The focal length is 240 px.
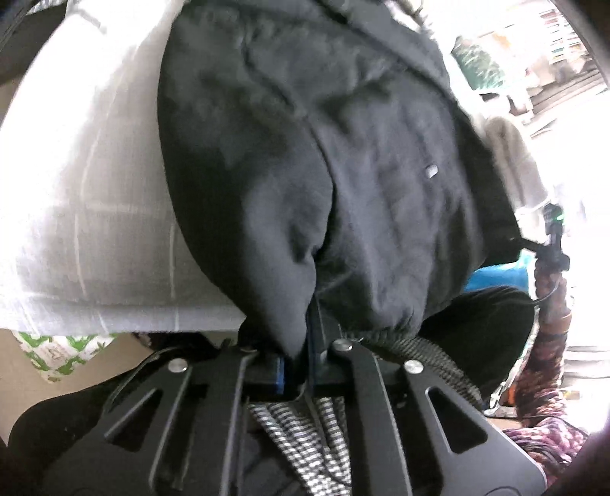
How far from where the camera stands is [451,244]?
0.255 metres

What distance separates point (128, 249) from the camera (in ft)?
0.404

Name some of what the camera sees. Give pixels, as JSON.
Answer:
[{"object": "large black jacket", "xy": [343, 171]}, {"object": "green-patterned cloth", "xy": [61, 351]}, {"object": "white checked sheet", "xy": [87, 213]}, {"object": "checked garment", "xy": [305, 438]}]

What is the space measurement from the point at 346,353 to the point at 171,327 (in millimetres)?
124

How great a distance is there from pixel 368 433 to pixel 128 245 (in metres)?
0.158

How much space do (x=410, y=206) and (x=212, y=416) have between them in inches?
9.09

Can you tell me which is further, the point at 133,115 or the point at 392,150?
the point at 392,150

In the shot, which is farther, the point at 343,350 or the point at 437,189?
the point at 437,189

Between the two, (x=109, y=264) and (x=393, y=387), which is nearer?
(x=393, y=387)

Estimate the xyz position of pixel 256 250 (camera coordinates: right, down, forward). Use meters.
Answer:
(-0.016, 0.002, 0.089)

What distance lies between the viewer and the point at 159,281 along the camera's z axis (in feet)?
0.436

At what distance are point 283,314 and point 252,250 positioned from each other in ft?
0.089

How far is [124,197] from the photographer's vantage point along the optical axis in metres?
0.123

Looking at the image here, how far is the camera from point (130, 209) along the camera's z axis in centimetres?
12.5

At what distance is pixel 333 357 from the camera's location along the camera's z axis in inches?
2.99

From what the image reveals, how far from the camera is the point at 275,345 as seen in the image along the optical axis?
8.2 cm

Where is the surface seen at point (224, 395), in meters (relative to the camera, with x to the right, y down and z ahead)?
(-0.021, 0.042, 0.054)

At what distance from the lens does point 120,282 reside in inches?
4.69
